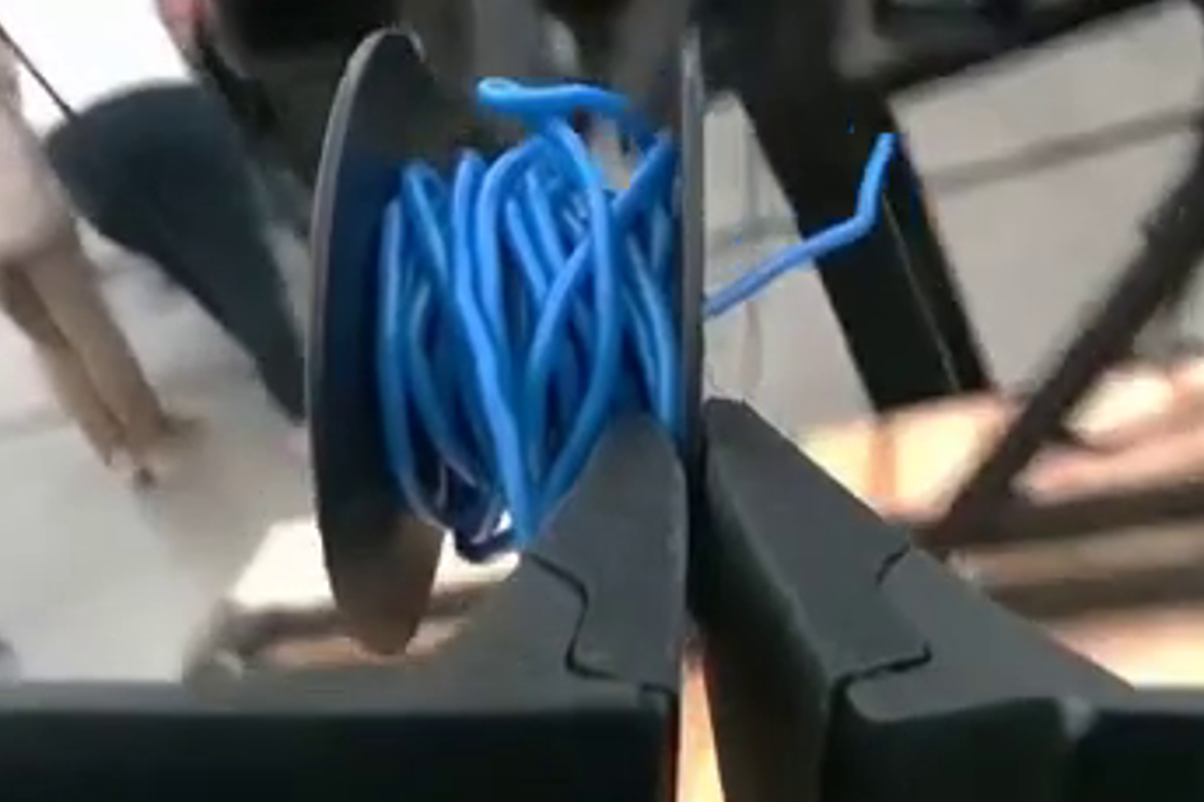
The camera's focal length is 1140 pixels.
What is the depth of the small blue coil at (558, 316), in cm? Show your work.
Actual span: about 3.1 cm
Endpoints: (380, 326), (674, 310)
Apparent span = sqrt((674 - 380)^2 + (326 - 310)^2) = 294 px
Distance from the camera = focal length * actual span / apparent span = 1140 * 3.1 / 294 = 12.0 cm
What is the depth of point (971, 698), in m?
0.06
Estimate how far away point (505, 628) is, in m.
0.06
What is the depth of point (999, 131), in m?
2.60
